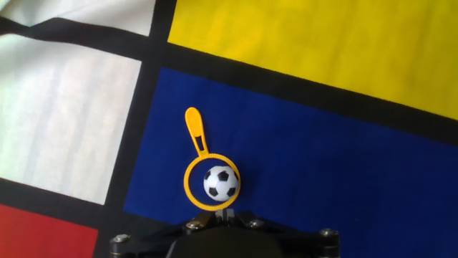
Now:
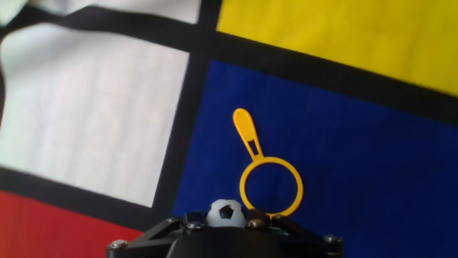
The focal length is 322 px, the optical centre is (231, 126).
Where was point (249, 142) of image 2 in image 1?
[196, 137]
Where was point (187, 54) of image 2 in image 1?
[140, 62]
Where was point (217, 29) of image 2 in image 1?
[168, 41]
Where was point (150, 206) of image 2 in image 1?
[103, 203]
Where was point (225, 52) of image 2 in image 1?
[174, 61]
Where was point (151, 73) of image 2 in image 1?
[107, 79]
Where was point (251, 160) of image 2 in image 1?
[197, 155]
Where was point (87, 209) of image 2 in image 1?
[42, 208]
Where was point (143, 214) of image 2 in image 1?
[96, 212]
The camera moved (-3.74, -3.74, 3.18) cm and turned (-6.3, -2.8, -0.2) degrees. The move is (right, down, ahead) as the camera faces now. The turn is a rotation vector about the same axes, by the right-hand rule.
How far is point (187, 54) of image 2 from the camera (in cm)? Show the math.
In image 1: (140, 62)
Lens distortion: small
Without the rotation = (140, 62) rotated by (6.3, 2.8, 0.2) degrees = (155, 25)
Disparity in x = 155 - 187 = -32 px
Pixels from centre = 155 - 231 = -76 px
Depth = (focal length × move right - pixels from centre × move ahead) / disparity = (322 × (-3.74) - (-76) × 3.18) / (-32) = (-1204.28 - (-241.68)) / (-32) = -962.6 / (-32) = 30.1 cm
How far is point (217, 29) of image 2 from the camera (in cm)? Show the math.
In image 1: (168, 41)
Lens distortion: small
Without the rotation = (168, 41) rotated by (6.3, 2.8, 0.2) degrees = (183, 3)
Disparity in x = 183 - 217 = -34 px
Pixels from centre = 183 - 231 = -48 px
Depth = (focal length × move right - pixels from centre × move ahead) / disparity = (322 × (-3.74) - (-48) × 3.18) / (-34) = (-1204.28 - (-152.64)) / (-34) = -1051.64 / (-34) = 30.9 cm
